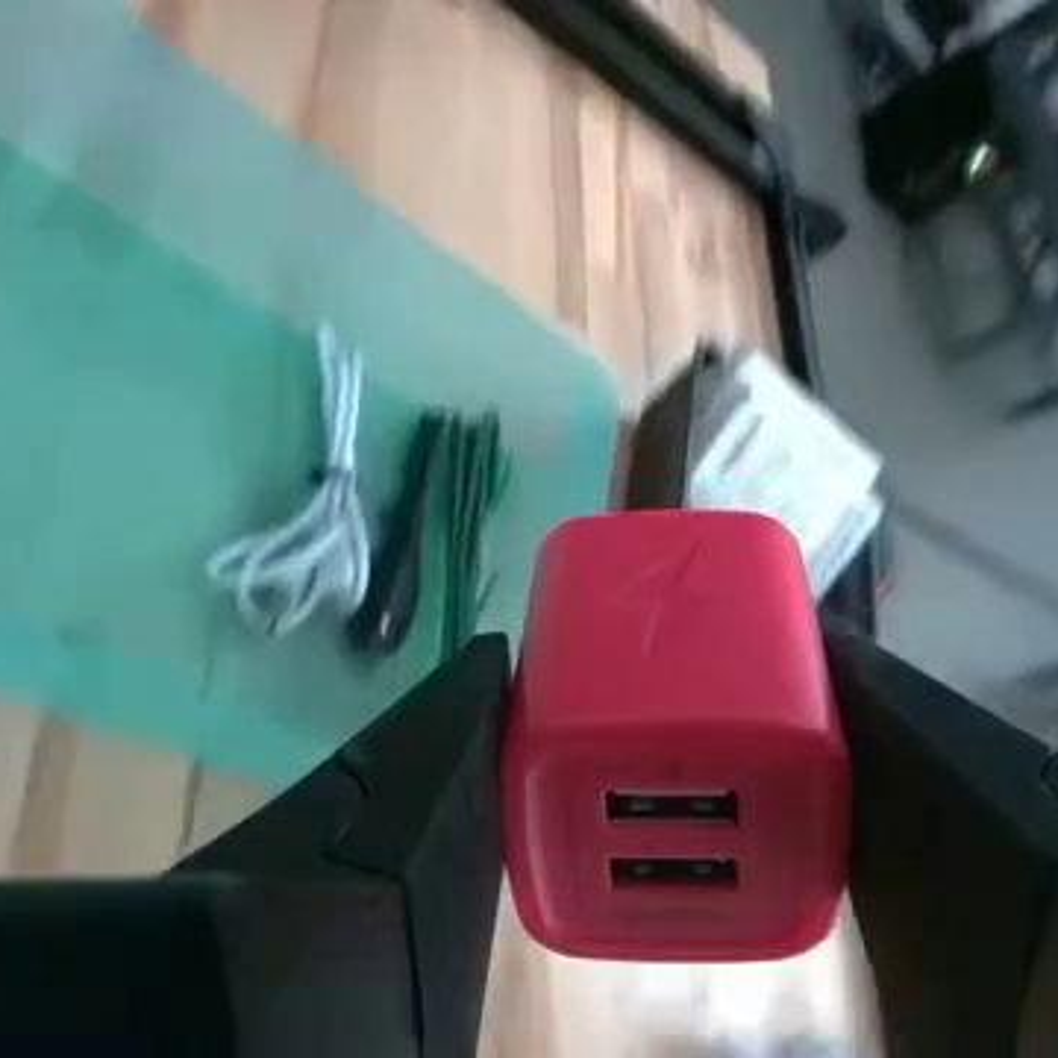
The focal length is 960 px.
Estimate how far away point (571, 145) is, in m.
0.551
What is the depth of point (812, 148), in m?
3.110
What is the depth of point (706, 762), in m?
0.083
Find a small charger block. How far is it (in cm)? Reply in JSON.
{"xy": [674, 753], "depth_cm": 8.3}
